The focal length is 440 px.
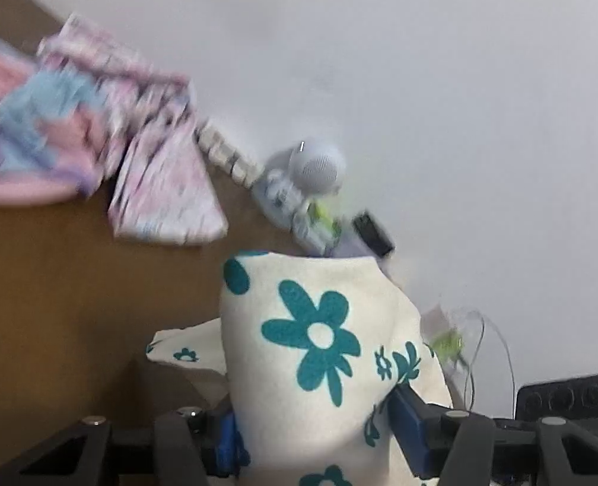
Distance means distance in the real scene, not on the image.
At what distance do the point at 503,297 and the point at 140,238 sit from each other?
0.783 metres

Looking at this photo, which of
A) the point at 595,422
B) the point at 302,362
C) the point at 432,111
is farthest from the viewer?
the point at 432,111

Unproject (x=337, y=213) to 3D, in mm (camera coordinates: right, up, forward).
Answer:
(61, 48, 712)

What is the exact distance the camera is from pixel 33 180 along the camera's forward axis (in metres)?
0.245

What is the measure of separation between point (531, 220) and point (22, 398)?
0.843m

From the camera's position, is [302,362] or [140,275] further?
[140,275]

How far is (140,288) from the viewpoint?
292 mm

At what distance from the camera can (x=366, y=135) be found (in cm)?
64.9

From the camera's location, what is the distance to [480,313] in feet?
2.877

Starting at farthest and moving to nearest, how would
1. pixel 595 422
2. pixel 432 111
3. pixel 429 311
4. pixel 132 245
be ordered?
pixel 429 311 > pixel 432 111 > pixel 132 245 > pixel 595 422

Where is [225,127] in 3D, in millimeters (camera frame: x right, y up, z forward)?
(-106, 166, 614)

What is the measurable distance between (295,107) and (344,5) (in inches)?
6.47

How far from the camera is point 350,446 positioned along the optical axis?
12.0 cm

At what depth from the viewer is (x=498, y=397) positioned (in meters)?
1.066

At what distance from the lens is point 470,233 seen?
0.769 meters

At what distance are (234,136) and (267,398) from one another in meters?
0.550

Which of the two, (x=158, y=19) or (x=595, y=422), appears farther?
(x=158, y=19)

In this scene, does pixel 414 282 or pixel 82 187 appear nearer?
pixel 82 187

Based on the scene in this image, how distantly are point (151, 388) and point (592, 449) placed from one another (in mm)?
228

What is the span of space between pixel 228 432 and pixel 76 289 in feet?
0.575

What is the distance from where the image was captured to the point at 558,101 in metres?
0.646

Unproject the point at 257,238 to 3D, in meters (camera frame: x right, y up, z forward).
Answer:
(-0.050, 0.006, 0.527)

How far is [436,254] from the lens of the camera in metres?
0.784
